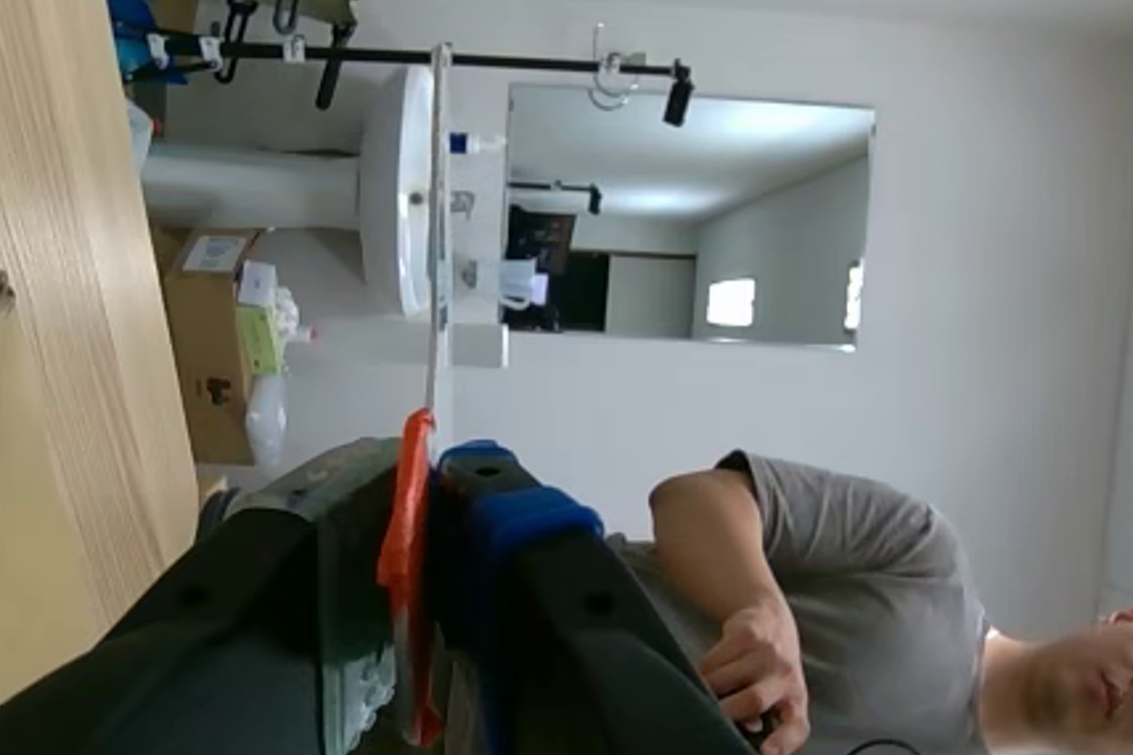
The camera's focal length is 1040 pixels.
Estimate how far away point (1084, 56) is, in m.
2.164
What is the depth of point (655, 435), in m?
2.315
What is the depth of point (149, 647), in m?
0.080
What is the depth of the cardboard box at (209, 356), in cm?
212.5
